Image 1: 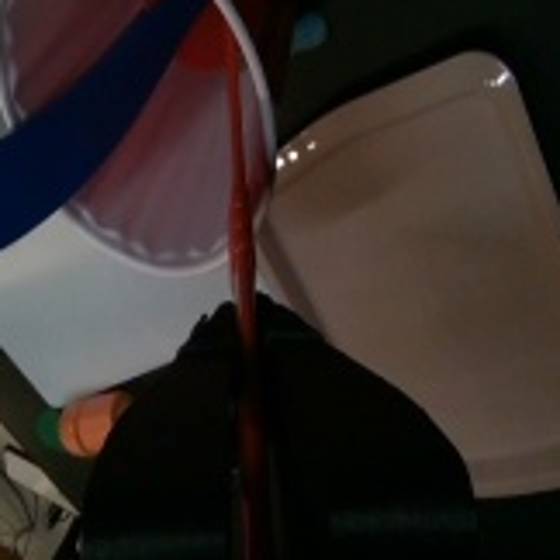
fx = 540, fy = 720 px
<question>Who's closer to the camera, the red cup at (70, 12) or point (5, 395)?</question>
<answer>The red cup at (70, 12) is nearer the lens.</answer>
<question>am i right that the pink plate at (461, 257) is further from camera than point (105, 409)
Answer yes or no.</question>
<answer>No</answer>
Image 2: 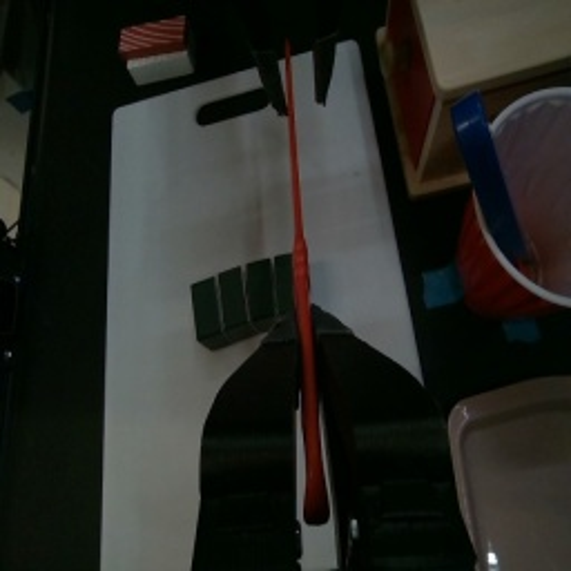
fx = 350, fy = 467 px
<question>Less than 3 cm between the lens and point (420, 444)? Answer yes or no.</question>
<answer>No</answer>
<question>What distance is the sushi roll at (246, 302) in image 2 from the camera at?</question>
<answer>Around 28 cm.</answer>
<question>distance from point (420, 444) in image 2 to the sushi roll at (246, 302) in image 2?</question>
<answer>About 21 cm.</answer>
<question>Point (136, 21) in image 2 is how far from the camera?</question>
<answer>The depth is 43 cm.</answer>
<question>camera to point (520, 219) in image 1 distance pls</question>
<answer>Roughly 27 cm.</answer>
